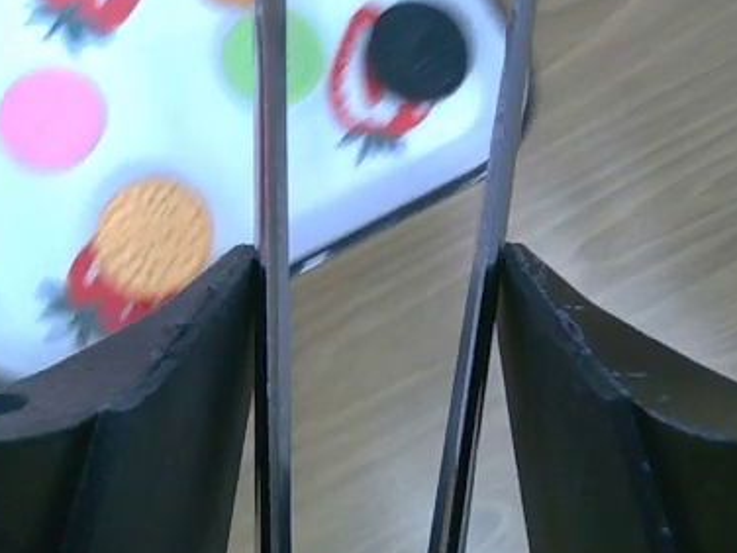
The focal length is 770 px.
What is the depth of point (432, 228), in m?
0.33
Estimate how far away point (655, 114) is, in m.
0.34
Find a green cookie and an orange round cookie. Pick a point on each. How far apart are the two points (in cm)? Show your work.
Green cookie: pixel (304, 44), depth ~ 33.7 cm
Orange round cookie: pixel (155, 236), depth ~ 31.0 cm
Offset in the image plane ~ 10.0 cm
Depth offset = 33.7 - 31.0 = 2.7 cm
Distance = sqrt(offset in the image plane**2 + depth offset**2) = sqrt(10.0**2 + 2.7**2) = 10.4 cm
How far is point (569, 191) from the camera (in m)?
0.33
